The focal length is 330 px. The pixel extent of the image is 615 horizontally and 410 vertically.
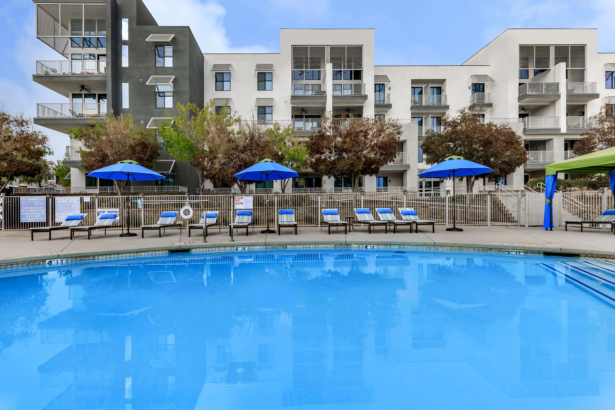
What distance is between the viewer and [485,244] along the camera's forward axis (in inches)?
372

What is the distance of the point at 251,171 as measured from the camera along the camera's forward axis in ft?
39.1

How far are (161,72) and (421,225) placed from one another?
23.2 meters

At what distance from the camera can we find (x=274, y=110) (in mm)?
28750

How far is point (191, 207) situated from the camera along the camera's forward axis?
13.6m

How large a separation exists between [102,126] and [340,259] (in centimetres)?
2060

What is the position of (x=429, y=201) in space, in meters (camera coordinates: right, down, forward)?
(5.83, -0.17, 15.61)

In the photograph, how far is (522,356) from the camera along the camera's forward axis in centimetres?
352

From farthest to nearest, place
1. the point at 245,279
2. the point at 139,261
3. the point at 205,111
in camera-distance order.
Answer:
1. the point at 205,111
2. the point at 139,261
3. the point at 245,279

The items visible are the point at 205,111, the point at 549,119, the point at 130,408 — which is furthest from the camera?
the point at 549,119

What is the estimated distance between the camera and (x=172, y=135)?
22.0 meters

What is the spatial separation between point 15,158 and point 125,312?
606 inches

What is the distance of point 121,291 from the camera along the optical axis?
19.9 feet

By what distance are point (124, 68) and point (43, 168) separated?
31.6 feet

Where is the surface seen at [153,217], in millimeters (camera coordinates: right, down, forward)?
(-6558, 551, 13844)

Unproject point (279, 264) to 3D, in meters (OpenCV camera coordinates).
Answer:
(-0.70, 1.52, 8.27)

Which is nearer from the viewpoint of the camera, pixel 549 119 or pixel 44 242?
pixel 44 242

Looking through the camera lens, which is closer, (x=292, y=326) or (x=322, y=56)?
(x=292, y=326)

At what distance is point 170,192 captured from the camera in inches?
973

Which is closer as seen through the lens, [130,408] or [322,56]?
[130,408]

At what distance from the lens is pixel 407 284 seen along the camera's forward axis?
6371 millimetres

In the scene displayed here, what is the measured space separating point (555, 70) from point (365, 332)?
34.8 m

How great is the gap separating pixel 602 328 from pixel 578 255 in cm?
542
